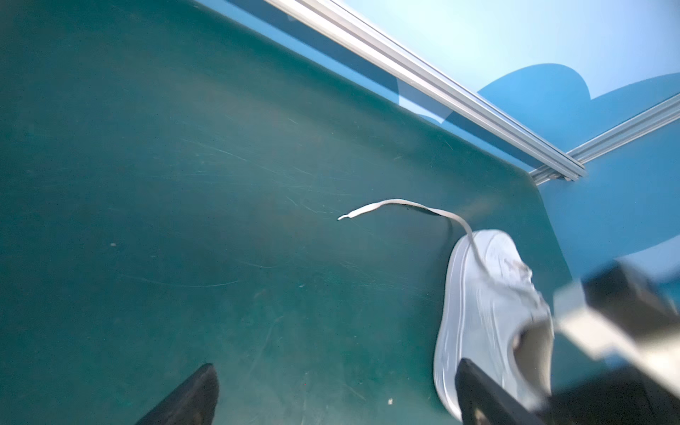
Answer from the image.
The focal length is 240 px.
Distance, the spot at column 493, row 107 to the spot at column 347, row 328, in inches? Answer: 18.7 inches
Distance, the spot at column 311, row 199 to the spot at column 305, row 72, in inches? Answer: 7.9 inches
Distance, the spot at column 522, row 44 to the spot at column 603, row 220, in inches? Answer: 18.5 inches
Depth difference? the spot at column 493, row 107 vs. the spot at column 305, row 72. Give it in inches. Answer: 3.8 inches
Is it more than 50 inches from the camera to the spot at column 603, row 220? Answer: no
Which has the larger distance to the camera, the spot at column 347, row 328 or the spot at column 428, row 280? Answer: the spot at column 428, row 280
Please tell me the depth of the spot at column 522, row 44 as seen from the camera. Give it in inches. Answer: 15.3 inches
